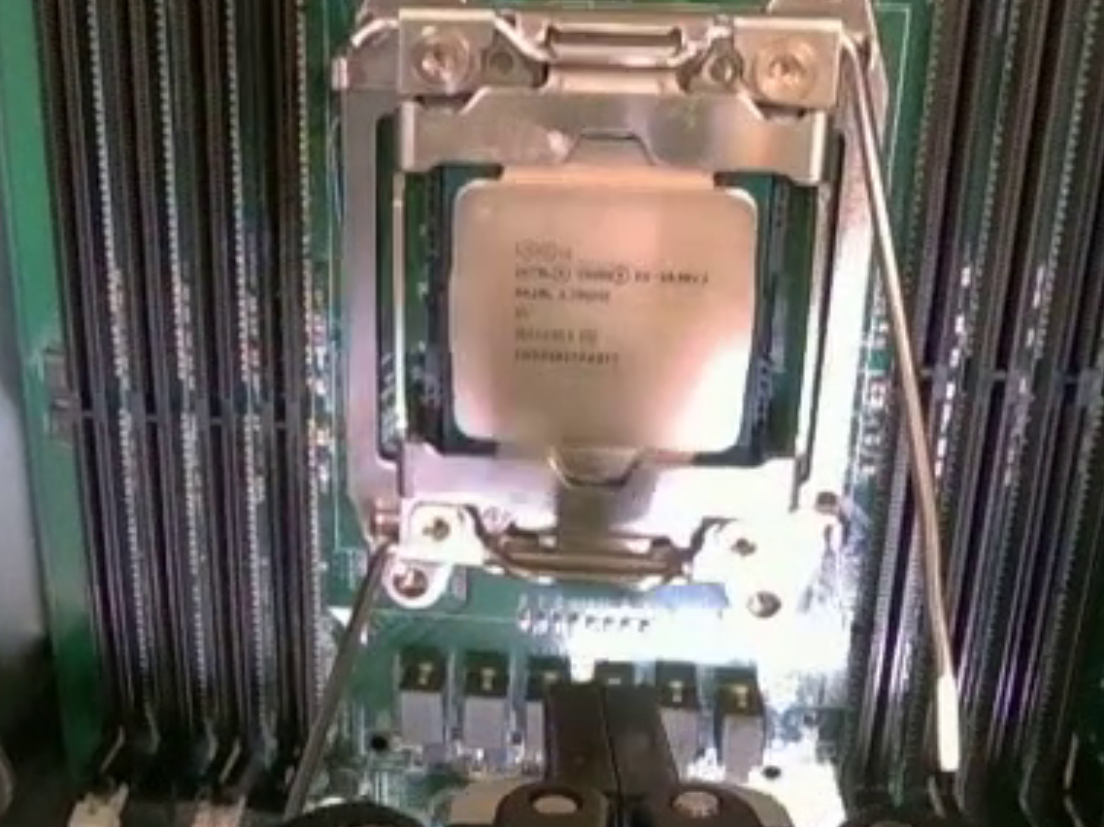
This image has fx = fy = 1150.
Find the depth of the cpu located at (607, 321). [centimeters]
Looks like 16.3 cm.
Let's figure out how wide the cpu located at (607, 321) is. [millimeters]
I'd estimate 43 mm.
